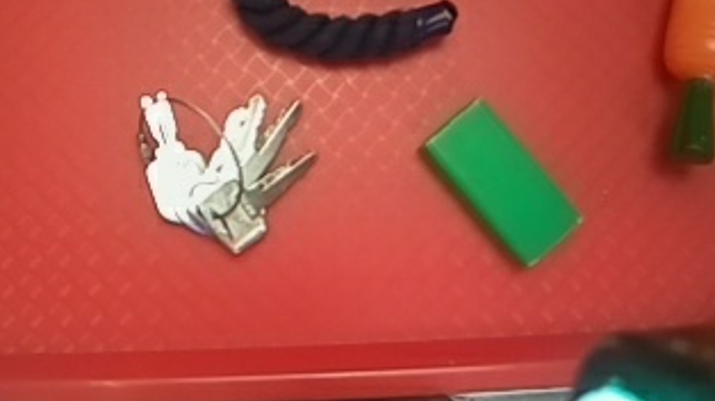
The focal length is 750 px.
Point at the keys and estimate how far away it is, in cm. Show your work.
Position in the image: (222, 174)
Endpoints: (147, 173), (300, 176)
Apparent span = sqrt((300 - 147)**2 + (176 - 173)**2) = 153 px
Real span ~ 5.9 cm
Distance = focal length * real span / apparent span = 750 * 5.9 / 153 = 28.9 cm
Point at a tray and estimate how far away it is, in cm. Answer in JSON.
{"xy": [23, 311], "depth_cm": 28.7}
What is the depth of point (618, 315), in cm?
29.1
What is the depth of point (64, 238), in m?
0.290
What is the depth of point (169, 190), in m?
0.291
